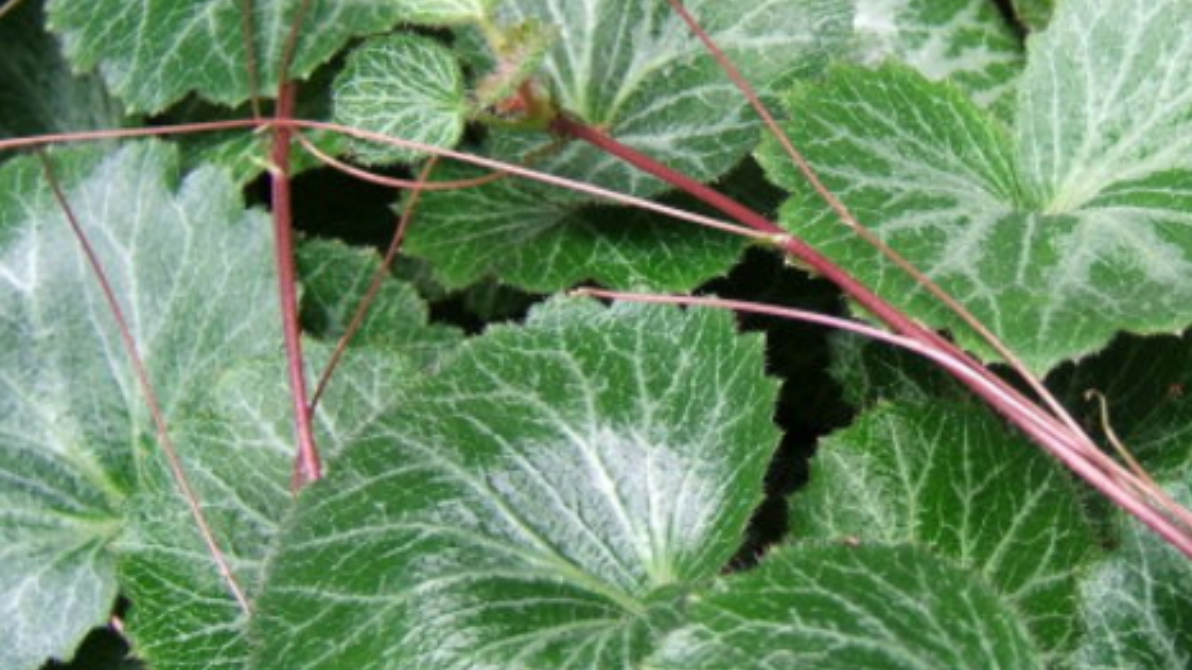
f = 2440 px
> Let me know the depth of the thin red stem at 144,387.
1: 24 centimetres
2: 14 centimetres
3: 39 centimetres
1
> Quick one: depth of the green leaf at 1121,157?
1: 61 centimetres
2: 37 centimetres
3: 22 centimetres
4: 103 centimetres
3
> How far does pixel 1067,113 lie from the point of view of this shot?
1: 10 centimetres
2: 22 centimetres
2
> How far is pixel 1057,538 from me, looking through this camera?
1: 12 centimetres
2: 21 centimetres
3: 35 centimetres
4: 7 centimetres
2
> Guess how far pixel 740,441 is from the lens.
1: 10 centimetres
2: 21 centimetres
2
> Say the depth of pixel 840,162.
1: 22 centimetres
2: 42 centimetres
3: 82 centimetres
1
